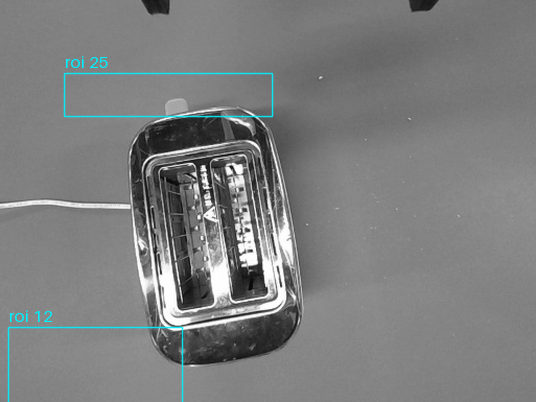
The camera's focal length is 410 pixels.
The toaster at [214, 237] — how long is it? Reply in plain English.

Around 9.6 inches long.

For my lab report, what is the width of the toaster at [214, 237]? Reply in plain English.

About 6.1 inches.

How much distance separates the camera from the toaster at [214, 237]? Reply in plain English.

It's roughly 15.4 inches from the lens.

